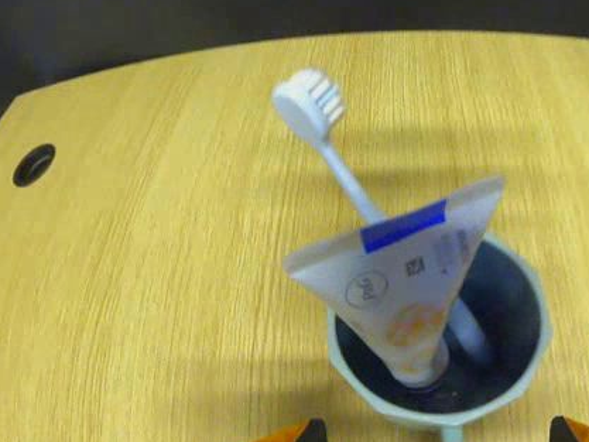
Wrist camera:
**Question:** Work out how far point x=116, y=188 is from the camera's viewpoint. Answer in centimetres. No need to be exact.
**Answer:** 38cm

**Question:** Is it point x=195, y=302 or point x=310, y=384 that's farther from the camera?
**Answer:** point x=195, y=302

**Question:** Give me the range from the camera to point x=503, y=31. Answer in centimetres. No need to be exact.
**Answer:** 36cm

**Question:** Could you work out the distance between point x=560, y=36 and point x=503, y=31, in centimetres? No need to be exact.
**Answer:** 6cm

